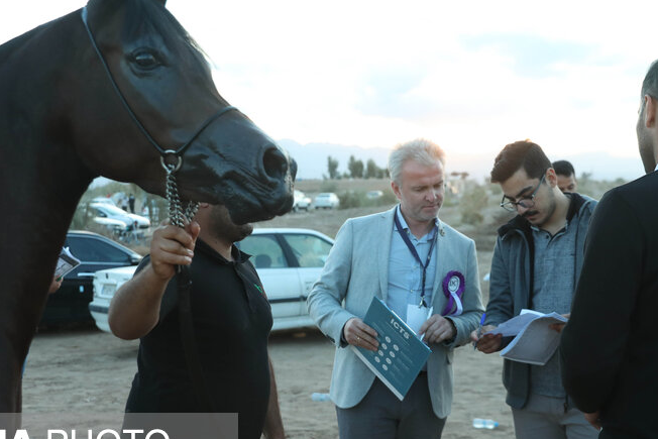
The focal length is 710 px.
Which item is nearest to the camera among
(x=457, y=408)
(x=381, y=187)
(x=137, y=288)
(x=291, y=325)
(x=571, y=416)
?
(x=137, y=288)

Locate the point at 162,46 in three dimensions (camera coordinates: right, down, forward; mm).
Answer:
(-392, -409, 1753)

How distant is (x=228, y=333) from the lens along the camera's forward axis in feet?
8.00

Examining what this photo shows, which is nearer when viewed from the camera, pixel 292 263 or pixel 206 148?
pixel 206 148

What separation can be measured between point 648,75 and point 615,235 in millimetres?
545

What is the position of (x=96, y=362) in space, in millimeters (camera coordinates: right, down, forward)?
(-3001, 1866, 9357)

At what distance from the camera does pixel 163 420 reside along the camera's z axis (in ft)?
7.76

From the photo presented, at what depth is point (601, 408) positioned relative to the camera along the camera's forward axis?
6.73 ft

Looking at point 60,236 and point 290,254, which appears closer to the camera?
point 60,236

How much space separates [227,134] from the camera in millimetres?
1658

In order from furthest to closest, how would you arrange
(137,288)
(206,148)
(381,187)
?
(381,187), (137,288), (206,148)

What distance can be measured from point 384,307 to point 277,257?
7080 millimetres

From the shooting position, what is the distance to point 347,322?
3.39 metres

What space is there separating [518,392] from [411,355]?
0.65m

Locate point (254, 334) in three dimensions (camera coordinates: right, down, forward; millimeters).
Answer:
(-264, 414, 2547)

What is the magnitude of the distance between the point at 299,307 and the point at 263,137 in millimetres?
8646

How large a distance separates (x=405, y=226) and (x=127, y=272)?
671 centimetres

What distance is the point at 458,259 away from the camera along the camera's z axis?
3.68 m

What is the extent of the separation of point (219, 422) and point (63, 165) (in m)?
1.03

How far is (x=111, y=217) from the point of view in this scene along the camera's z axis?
2272 cm

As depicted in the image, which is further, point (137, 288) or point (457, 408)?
point (457, 408)

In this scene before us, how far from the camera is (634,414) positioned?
1.91 m

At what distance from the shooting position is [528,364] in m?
3.45
